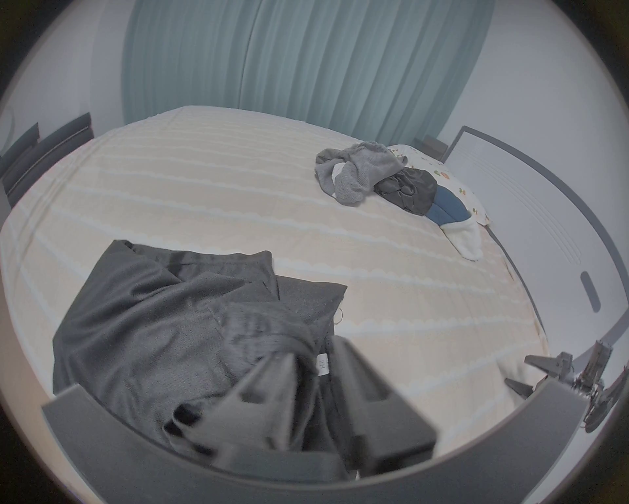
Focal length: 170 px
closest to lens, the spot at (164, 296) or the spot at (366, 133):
spot at (164, 296)
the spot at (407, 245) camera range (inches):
12
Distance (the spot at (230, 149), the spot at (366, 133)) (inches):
51
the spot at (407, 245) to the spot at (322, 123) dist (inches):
54
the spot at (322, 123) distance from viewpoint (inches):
47
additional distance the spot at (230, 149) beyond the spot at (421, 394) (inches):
10
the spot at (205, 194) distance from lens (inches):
10
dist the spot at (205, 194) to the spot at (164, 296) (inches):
8
